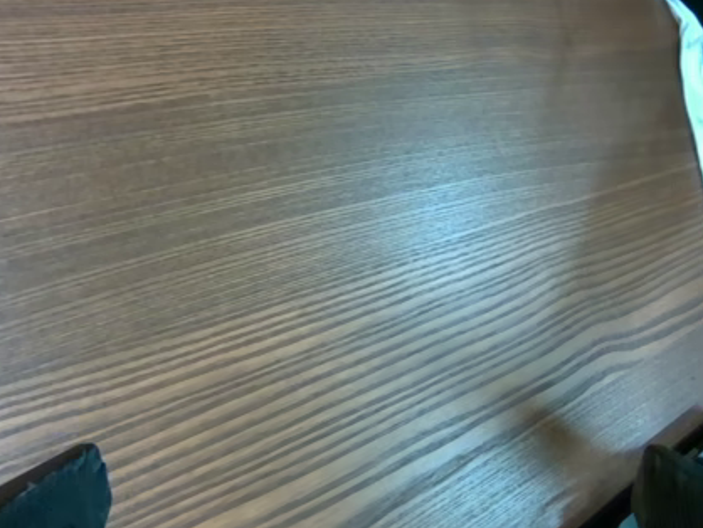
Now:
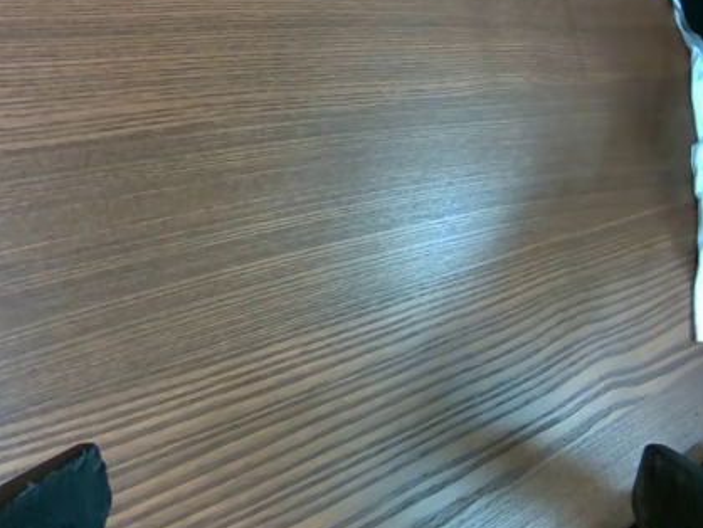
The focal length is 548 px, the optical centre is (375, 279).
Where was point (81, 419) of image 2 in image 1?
[89, 376]
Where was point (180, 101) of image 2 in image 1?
[176, 75]
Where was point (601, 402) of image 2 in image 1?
[595, 365]
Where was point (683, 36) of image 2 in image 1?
[671, 8]
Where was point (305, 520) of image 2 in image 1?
[307, 474]
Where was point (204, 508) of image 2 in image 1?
[209, 462]
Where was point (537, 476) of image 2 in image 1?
[534, 436]
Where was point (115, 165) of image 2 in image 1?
[115, 136]
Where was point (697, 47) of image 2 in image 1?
[686, 18]
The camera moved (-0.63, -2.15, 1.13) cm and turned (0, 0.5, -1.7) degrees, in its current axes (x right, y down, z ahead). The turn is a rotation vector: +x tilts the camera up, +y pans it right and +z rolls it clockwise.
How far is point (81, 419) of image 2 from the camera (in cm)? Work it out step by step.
In image 1: (89, 376)
Lens distortion: small
With the camera's turn undone = (89, 376) rotated by (0, -0.5, 1.7) degrees = (80, 368)
Parallax in y = 368 − 419 = -51 px
Pixels from centre = 368 − 279 = 89 px
Depth = (focal length × move down − pixels from centre × move ahead) ÷ parallax = (548 × (-2.15) − 89 × 1.13) ÷ (-51) = (-1178.2 − 100.57) ÷ (-51) = -1278.77 ÷ (-51) = 25.1 cm
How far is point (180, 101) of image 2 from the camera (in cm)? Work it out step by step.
In image 1: (176, 75)
Lens distortion: small
With the camera's turn undone = (176, 75) rotated by (0, -0.5, 1.7) degrees = (177, 68)
Parallax in y = 68 − 101 = -33 px
Pixels from centre = 68 − 279 = -211 px
Depth = (focal length × move down − pixels from centre × move ahead) ÷ parallax = (548 × (-2.15) − (-211) × 1.13) ÷ (-33) = (-1178.2 − (-238.43)) ÷ (-33) = -939.77 ÷ (-33) = 28.5 cm
